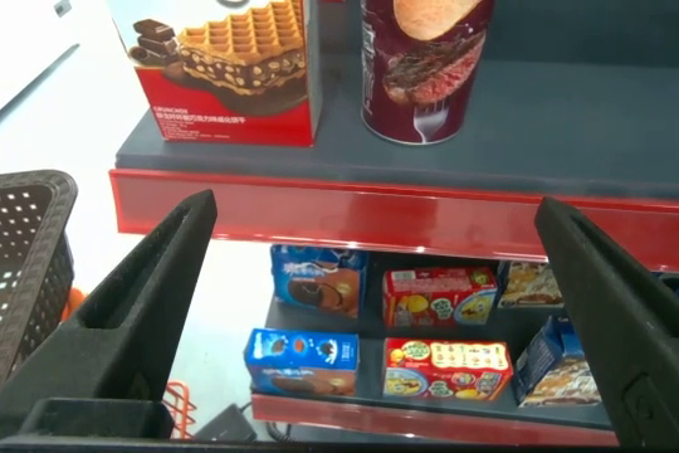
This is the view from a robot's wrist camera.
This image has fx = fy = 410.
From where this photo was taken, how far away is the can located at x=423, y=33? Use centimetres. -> The can located at x=423, y=33 sits 19.6 cm from the camera.
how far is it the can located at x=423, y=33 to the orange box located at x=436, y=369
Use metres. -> The distance from the can located at x=423, y=33 to the orange box located at x=436, y=369 is 0.377 m.
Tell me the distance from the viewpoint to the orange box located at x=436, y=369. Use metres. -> In this image, the depth of the orange box located at x=436, y=369 is roughly 0.470 m.
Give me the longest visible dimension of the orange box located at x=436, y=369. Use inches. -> From one end to the other, the orange box located at x=436, y=369 is roughly 5.7 in.
